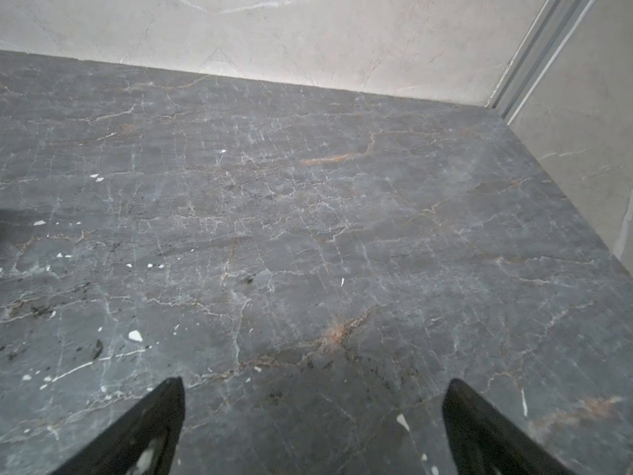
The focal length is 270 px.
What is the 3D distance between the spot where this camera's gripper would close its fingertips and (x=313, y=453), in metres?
0.07

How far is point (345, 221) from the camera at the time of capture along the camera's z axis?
0.24 m

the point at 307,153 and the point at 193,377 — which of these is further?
the point at 307,153

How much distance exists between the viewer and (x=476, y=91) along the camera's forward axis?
0.42 m

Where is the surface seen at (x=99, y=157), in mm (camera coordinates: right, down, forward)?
(-201, -69, 248)

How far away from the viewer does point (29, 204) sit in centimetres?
20.7

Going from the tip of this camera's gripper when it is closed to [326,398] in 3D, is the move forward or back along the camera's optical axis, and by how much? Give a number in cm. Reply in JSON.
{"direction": "forward", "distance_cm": 6.0}

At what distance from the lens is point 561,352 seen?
0.19m

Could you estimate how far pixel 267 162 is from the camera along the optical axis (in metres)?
0.28

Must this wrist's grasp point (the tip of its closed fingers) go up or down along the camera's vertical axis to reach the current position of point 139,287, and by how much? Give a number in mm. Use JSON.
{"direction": "up", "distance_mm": 20}

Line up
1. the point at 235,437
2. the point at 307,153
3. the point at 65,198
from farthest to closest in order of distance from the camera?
the point at 307,153
the point at 65,198
the point at 235,437

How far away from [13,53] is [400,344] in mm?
552

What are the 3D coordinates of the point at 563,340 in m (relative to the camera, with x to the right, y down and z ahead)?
(0.184, 0.072, 0.197)

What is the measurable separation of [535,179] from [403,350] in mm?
282

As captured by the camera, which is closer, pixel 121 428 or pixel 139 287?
pixel 121 428

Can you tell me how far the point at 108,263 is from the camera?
187 millimetres

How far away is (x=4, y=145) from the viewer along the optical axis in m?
0.24

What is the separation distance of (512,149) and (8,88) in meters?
0.60

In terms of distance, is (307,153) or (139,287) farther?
(307,153)

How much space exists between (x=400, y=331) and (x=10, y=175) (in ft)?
1.09

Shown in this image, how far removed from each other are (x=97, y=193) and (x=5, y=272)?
0.251 feet

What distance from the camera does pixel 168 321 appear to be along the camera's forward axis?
0.17m

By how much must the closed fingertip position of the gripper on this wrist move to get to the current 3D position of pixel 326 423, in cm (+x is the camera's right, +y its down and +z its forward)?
(0.5, 4.6, 5.3)

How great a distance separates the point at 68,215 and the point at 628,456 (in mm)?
404

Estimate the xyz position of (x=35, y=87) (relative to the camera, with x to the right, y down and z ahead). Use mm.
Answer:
(-317, -158, 301)

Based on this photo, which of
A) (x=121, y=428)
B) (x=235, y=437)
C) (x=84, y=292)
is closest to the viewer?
(x=121, y=428)

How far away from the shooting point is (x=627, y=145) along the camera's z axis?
0.943 ft
